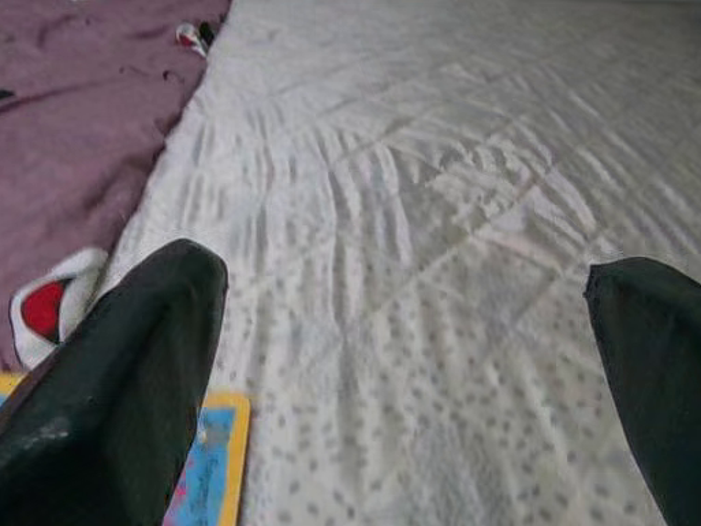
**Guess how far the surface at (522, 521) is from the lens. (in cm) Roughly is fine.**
33cm

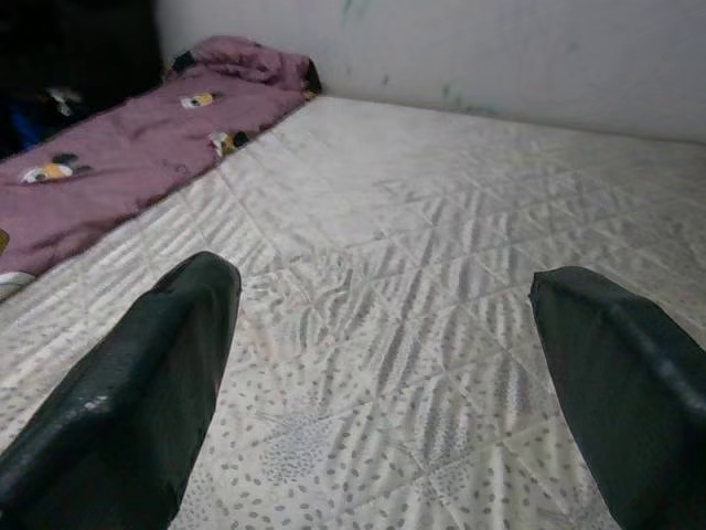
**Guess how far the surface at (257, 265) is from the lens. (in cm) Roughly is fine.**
72cm

